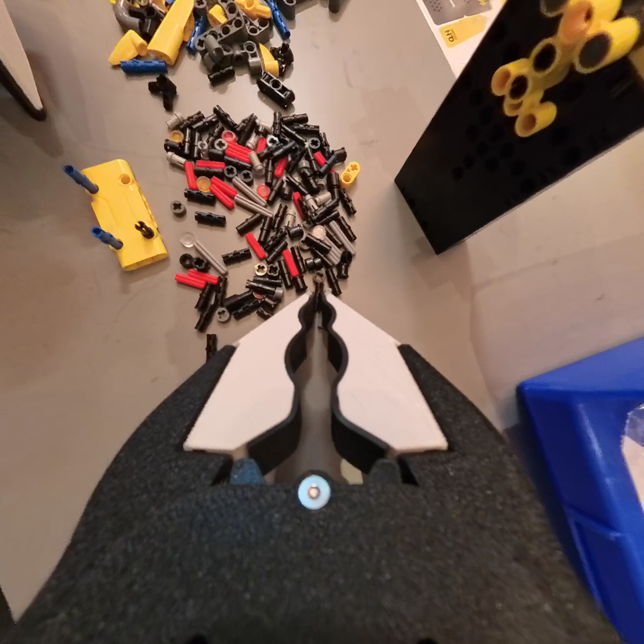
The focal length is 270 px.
Prompt: Quick one: depth of pixel (x=295, y=429)?
Response: Along the camera's viewing axis, pixel (x=295, y=429) is 0.072 meters out.

Prompt: Quick one: depth of pixel (x=0, y=54)?
Response: Along the camera's viewing axis, pixel (x=0, y=54) is 0.098 meters out.

Prompt: Quick one: depth of pixel (x=105, y=293)?
Response: Along the camera's viewing axis, pixel (x=105, y=293) is 0.144 meters out.

Prompt: Quick one: depth of pixel (x=157, y=251)?
Response: Along the camera's viewing axis, pixel (x=157, y=251) is 0.142 meters out.

Prompt: Quick one: depth of pixel (x=188, y=232)?
Response: Along the camera's viewing axis, pixel (x=188, y=232) is 0.153 meters out.

